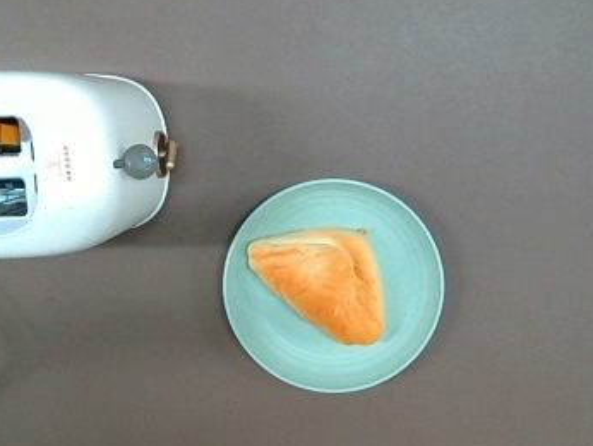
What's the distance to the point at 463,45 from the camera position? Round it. Approximately 23 in.
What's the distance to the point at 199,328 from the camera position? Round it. Approximately 25 in.
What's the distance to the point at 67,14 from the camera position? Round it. Approximately 23 in.
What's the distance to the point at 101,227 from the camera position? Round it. Approximately 18 in.
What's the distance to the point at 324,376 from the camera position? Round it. Approximately 24 in.
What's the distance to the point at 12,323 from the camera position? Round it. Approximately 25 in.
